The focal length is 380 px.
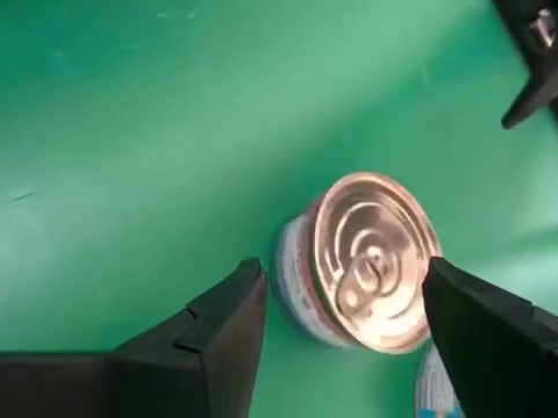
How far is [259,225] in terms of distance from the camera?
198mm

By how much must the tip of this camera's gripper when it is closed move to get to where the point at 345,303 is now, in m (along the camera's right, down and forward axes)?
(0.010, 0.021, 0.051)

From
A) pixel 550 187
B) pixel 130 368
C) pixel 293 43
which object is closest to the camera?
pixel 130 368

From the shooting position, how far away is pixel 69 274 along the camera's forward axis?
0.483ft

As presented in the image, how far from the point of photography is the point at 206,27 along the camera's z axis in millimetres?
214

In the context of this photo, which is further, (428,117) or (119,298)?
(428,117)

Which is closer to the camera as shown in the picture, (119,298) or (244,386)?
(244,386)

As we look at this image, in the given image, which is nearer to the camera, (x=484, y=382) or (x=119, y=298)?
(x=484, y=382)

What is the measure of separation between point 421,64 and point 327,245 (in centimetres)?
24.9

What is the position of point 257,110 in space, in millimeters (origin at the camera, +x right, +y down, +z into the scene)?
(-12, -56, 217)

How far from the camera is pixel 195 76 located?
201 millimetres

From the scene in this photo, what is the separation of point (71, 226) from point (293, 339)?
11.3cm

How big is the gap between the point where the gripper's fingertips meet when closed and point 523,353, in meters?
0.054

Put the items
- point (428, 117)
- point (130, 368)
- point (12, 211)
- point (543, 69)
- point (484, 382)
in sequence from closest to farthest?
1. point (130, 368)
2. point (484, 382)
3. point (12, 211)
4. point (543, 69)
5. point (428, 117)

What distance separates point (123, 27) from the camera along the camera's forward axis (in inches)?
7.37

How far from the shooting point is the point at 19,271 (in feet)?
0.458

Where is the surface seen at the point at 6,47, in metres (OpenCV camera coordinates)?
(-0.108, -0.064, 0.158)

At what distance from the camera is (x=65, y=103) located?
16.4cm

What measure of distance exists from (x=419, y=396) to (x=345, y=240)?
12.4 centimetres

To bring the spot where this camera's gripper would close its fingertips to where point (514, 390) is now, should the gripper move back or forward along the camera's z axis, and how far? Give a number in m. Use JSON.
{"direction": "back", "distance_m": 0.046}

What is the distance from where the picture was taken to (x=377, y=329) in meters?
0.162

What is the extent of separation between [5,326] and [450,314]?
142 millimetres

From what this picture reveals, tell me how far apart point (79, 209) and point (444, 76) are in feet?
1.095

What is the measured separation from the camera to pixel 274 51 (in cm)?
23.7

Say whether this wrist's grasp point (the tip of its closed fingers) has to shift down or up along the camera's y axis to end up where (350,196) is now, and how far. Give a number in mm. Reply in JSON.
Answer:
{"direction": "up", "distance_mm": 26}

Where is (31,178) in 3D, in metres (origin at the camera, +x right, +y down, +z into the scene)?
(-0.093, -0.012, 0.150)

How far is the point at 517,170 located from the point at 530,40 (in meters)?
0.230
